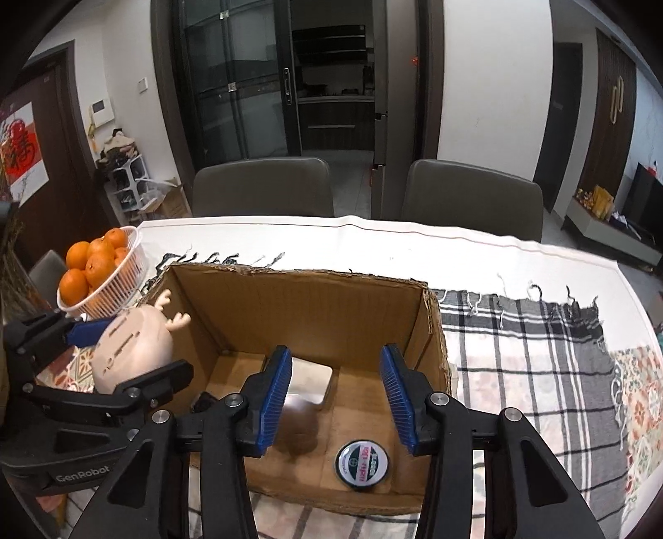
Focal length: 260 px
### What distance separates the box at <315, 299> from the camera (metres)? Roughly is fine. Return JSON.
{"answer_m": 0.20}

### Guess how far the surface at <419, 429> is from the lens. Use metres. Roughly is fine. Return JSON.
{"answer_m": 0.07}

### Distance between the surface at <484, 402> and the box at <315, 299> please
Use metres. Roughly is fine. Return JSON.
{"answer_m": 0.23}

### Let me know the depth of the surface at <531, 394>. Use metres. Roughly is fine. Return JSON.
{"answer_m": 0.23}

